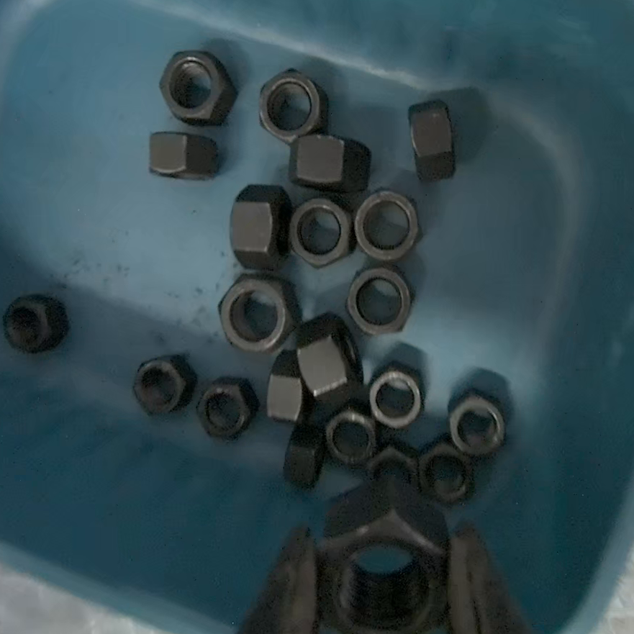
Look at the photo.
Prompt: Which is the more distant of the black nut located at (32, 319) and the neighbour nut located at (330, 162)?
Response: the black nut

